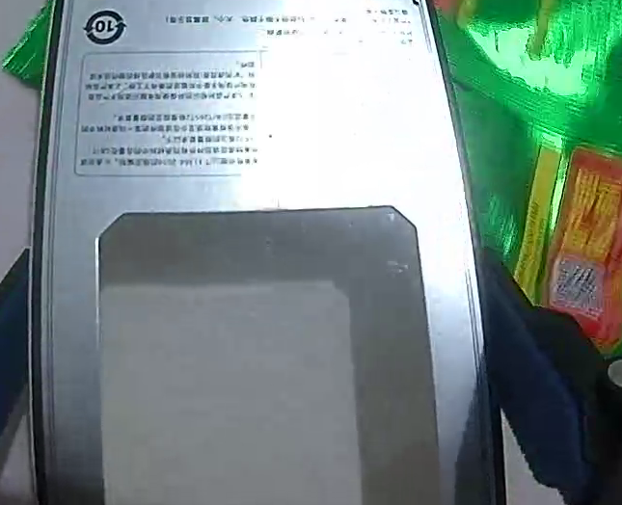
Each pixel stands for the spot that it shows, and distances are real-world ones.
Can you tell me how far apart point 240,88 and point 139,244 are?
3.3cm

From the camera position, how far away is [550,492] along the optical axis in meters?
0.154

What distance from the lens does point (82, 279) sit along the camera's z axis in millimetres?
89

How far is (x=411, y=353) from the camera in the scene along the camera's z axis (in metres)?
0.093

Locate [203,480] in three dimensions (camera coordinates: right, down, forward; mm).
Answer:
(-15, 35, 84)

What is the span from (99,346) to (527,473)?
0.123 metres

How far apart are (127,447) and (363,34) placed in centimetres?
8.4

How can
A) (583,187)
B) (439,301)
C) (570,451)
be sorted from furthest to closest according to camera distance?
1. (583,187)
2. (439,301)
3. (570,451)

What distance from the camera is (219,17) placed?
0.103 meters

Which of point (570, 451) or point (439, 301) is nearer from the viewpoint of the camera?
point (570, 451)

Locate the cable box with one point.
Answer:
(256, 165)

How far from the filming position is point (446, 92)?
0.108 m

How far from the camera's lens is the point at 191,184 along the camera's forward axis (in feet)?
0.311

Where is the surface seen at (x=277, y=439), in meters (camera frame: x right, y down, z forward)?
(-0.005, 0.029, 0.087)

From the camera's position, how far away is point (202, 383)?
0.288 feet

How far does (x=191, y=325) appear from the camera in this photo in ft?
0.294

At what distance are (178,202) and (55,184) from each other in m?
0.021

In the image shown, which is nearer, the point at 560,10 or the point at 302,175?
the point at 302,175
